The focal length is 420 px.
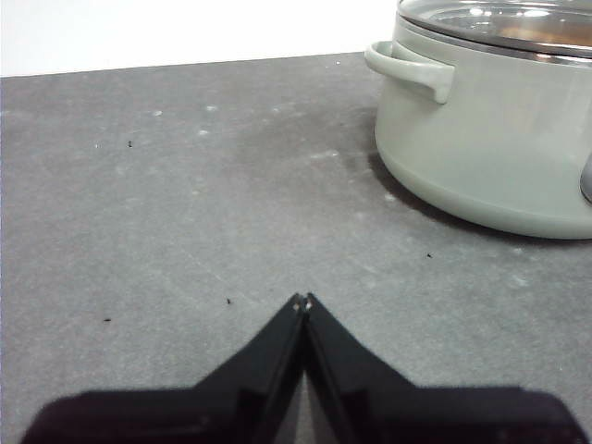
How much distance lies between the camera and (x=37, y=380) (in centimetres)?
22.3

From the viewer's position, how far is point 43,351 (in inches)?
9.34

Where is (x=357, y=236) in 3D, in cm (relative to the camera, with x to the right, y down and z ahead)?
(4.2, 1.1, 32.4)

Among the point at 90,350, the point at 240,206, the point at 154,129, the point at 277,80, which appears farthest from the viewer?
the point at 277,80

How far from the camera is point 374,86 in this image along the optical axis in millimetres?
603

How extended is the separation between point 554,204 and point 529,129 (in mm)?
56

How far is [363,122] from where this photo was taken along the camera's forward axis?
50.1cm

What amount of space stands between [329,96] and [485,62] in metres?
0.33

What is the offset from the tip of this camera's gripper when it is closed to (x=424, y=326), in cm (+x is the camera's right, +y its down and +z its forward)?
(7.3, 3.6, 12.2)

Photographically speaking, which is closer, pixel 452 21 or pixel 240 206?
pixel 240 206

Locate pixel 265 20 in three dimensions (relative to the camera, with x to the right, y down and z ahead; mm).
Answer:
(-62, -331, 691)

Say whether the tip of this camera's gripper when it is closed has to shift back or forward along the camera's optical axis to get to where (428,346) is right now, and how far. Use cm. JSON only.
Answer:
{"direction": "forward", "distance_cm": 11.0}

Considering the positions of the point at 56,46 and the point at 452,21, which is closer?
the point at 452,21

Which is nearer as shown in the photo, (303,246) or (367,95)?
(303,246)

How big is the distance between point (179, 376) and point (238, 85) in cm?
47.1

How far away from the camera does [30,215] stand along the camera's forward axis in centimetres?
34.2

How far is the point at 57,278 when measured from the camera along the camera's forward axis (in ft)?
0.93

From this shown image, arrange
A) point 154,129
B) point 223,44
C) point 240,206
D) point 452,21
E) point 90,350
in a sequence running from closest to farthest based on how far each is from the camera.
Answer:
point 90,350, point 240,206, point 452,21, point 154,129, point 223,44

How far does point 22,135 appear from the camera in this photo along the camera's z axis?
46.3cm

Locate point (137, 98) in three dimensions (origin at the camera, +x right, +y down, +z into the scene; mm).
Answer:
(-218, -164, 556)

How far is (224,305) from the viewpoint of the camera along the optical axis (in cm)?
26.5

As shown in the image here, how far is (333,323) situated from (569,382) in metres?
0.19

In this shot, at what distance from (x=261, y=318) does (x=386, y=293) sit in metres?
0.08

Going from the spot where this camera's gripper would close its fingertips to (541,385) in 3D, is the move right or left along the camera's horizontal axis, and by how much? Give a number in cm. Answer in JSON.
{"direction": "right", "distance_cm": 12.6}

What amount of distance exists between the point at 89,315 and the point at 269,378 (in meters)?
0.22

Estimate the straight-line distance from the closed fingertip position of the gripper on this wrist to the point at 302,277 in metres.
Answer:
0.15

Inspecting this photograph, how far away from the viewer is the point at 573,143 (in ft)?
0.83
